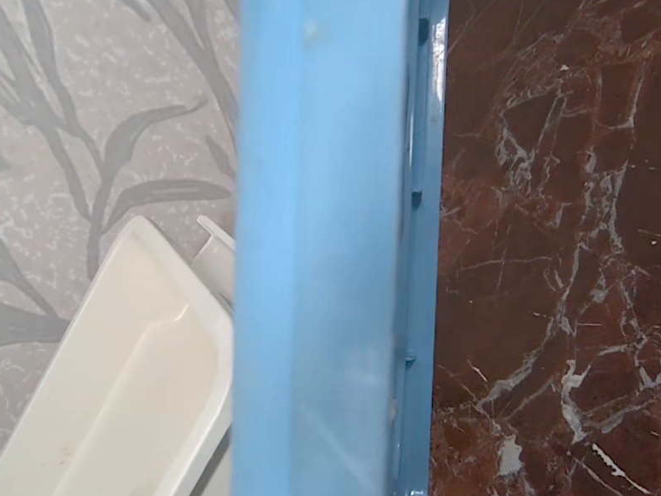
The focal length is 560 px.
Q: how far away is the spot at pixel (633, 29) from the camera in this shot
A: 384 millimetres.
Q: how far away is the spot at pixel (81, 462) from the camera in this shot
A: 435 millimetres.
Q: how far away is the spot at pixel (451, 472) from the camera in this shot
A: 334 millimetres.
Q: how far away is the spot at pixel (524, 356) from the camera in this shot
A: 334 millimetres.
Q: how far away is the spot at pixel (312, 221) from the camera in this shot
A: 56 millimetres.
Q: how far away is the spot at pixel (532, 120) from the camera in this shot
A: 411 millimetres.
